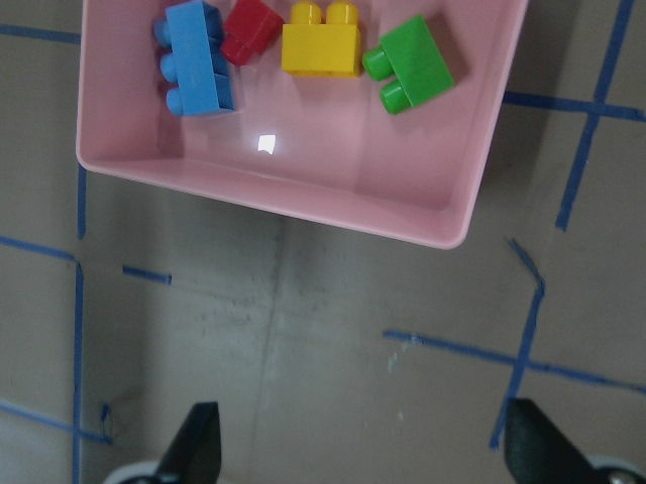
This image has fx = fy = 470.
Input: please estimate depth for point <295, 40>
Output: 0.396 m
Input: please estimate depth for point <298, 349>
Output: 0.502 m
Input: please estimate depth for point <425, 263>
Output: 0.449 m
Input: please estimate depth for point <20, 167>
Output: 0.535 m
